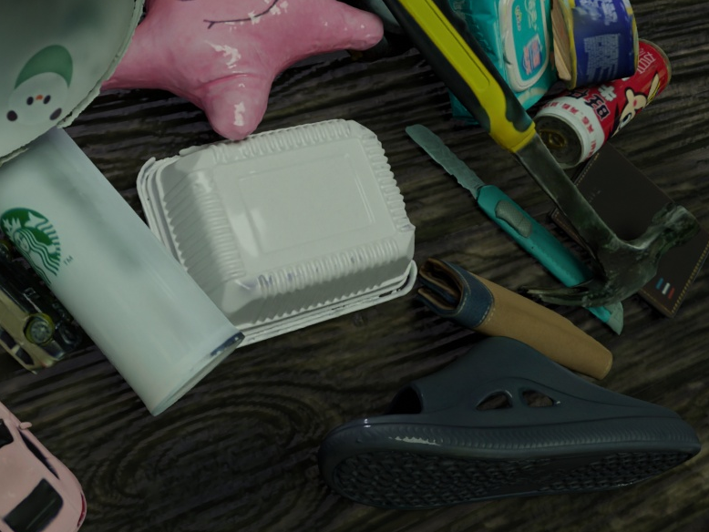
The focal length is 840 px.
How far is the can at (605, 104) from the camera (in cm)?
67.3
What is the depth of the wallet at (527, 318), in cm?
56.0
